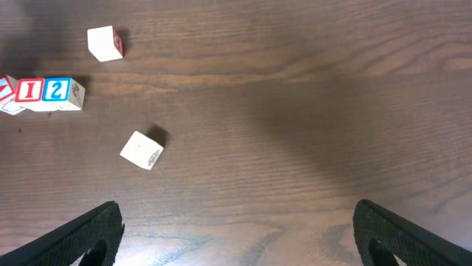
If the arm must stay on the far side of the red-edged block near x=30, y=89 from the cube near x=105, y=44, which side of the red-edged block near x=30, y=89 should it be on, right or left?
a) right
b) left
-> b
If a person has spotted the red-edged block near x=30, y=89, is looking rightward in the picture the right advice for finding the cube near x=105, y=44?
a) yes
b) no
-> a
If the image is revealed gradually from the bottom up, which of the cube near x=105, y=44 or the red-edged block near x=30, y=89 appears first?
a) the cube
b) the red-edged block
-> b
